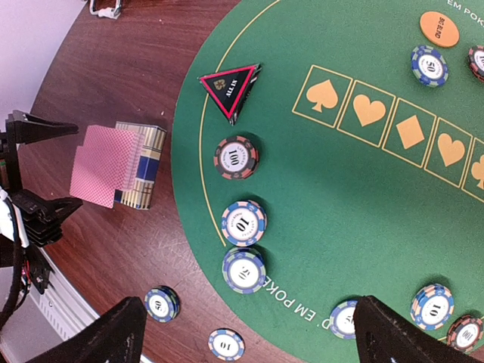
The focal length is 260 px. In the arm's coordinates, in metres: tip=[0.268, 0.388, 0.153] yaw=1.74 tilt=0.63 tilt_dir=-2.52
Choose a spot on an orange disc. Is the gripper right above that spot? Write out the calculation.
Orange disc: pixel (439, 29)
Going straight down, the gripper lands at: (295, 260)
Error right in the picture ≈ 0.182 m
Error up in the picture ≈ 0.228 m
Picture right, in the arm's axes = (cos(yaw), sin(yaw)) = (cos(1.74), sin(1.74)) = (-0.168, 0.986)
Picture up, in the arm's axes = (-sin(yaw), cos(yaw)) = (-0.986, -0.168)
Move = error right × picture right + error up × picture up = 0.182 × (-0.168, 0.986) + 0.228 × (-0.986, -0.168) = (-0.255, 0.141) m
Target = tip + move = (0.268, 0.388) + (-0.255, 0.141) = (0.013, 0.529) m
Length of the move = √((-0.255)² + 0.141²) = 0.291 m
Lined up (within 0.02 m)? 0.291 ≥ 0.02, so no
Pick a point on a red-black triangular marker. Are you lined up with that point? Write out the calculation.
Red-black triangular marker: pixel (233, 86)
Going straight down, the gripper lands at: (295, 260)
Error right in the picture ≈ -0.051 m
Error up in the picture ≈ 0.167 m
Picture right, in the arm's axes = (cos(yaw), sin(yaw)) = (cos(1.74), sin(1.74)) = (-0.168, 0.986)
Picture up, in the arm's axes = (-sin(yaw), cos(yaw)) = (-0.986, -0.168)
Move = error right × picture right + error up × picture up = -0.051 × (-0.168, 0.986) + 0.167 × (-0.986, -0.168) = (-0.156, -0.078) m
Target = tip + move = (0.268, 0.388) + (-0.156, -0.078) = (0.112, 0.310) m
Length of the move = √((-0.156)² + (-0.078)²) = 0.174 m
Lined up (within 0.02 m)? 0.174 ≥ 0.02, so no
